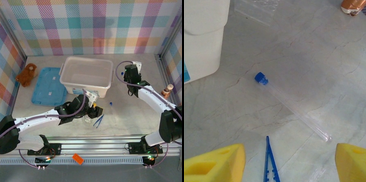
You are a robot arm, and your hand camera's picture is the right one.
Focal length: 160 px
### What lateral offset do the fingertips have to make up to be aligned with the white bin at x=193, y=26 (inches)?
3.3 to the left

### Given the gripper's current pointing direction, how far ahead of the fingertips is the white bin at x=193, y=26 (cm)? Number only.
8.2

